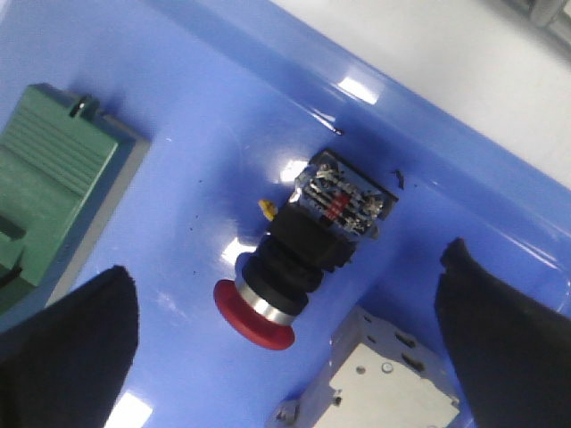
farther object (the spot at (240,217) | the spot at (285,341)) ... The spot at (240,217).
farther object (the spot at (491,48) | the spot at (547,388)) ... The spot at (491,48).
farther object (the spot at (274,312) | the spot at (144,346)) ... The spot at (144,346).
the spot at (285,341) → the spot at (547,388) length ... 110mm.
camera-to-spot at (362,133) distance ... 177mm.
